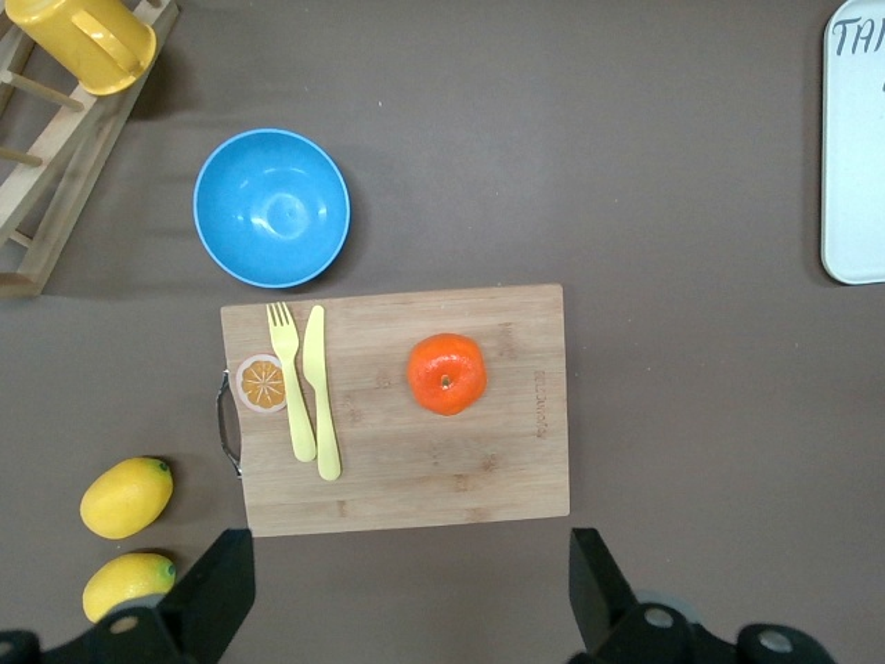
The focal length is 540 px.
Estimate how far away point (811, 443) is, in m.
0.557
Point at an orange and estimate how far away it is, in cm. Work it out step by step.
Position in the image: (447, 367)
Endpoints: (434, 335), (460, 411)
Apparent size = √((460 − 434)² + (411 − 335)²) = 80 px
Real size ≈ 7.2 cm
Distance from the camera = focal length × real size / apparent size = 540 × 7.2 / 80 = 48.6 cm
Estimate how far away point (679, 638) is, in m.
0.098
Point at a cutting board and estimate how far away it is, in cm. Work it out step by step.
Position in the image: (490, 462)
Endpoints: (239, 421), (565, 400)
Apparent size = √((565 − 239)² + (421 − 400)²) = 327 px
Real size ≈ 32.3 cm
Distance from the camera = focal length × real size / apparent size = 540 × 32.3 / 327 = 53.3 cm
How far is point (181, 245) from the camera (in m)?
0.518
